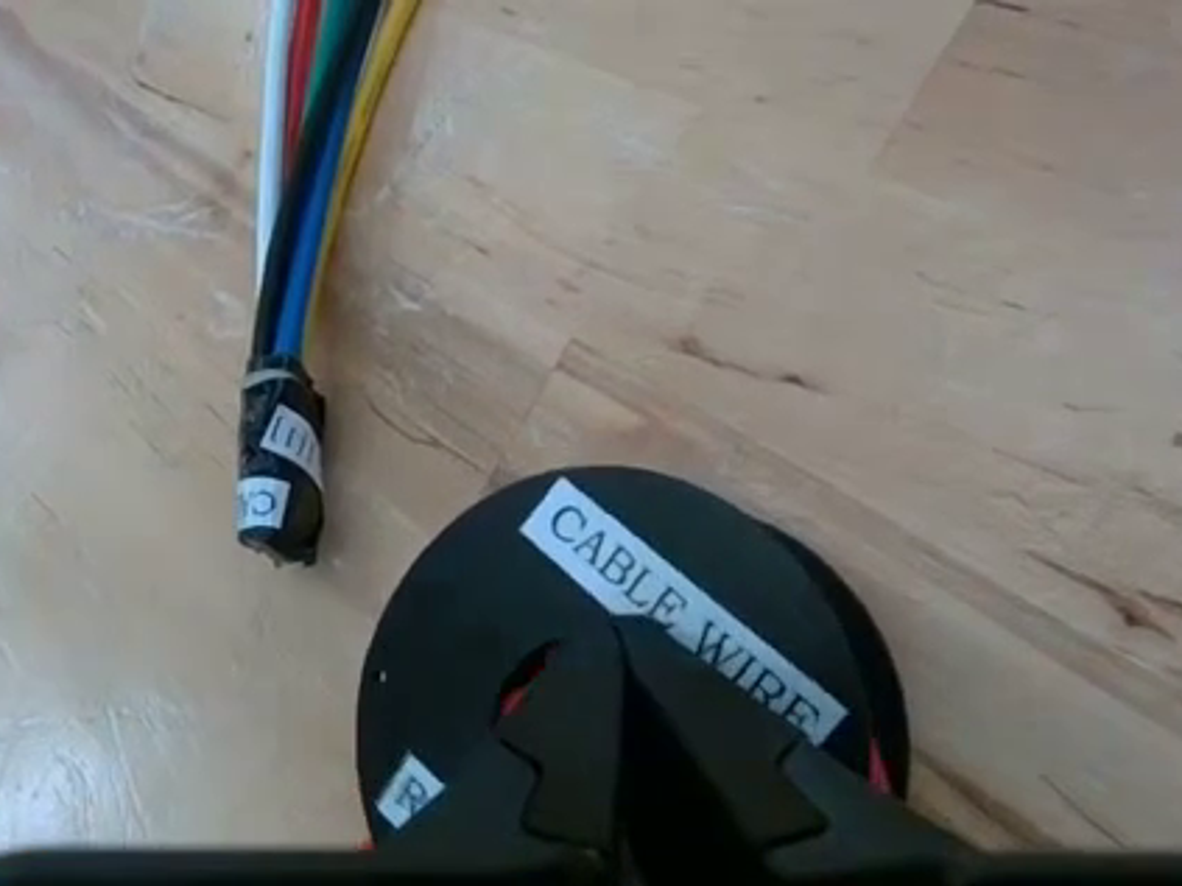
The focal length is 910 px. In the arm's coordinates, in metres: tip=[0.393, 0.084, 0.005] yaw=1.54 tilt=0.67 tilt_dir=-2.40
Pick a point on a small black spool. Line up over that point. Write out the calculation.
Small black spool: at (493, 599)
Where the gripper would land: (667, 646)
Offset right in the image ≈ -0.011 m
Offset up in the image ≈ 0.006 m
Image right, in the arm's axes = (cos(yaw), sin(yaw)) = (cos(1.54), sin(1.54)) = (0.031, 1.000)
Image up, in the arm's axes = (-sin(yaw), cos(yaw)) = (-1.000, 0.031)
Move = offset right × image right + offset up × image up = -0.011 × (0.031, 1.000) + 0.006 × (-1.000, 0.031) = (-0.006, -0.011) m
New position = tip + move = (0.393, 0.084) + (-0.006, -0.011) = (0.387, 0.073) m
Distance to move = √((-0.006)² + (-0.011)²) = 0.013 m
Lined up before moving (within 0.02 m)? 0.013 < 0.02, so yes
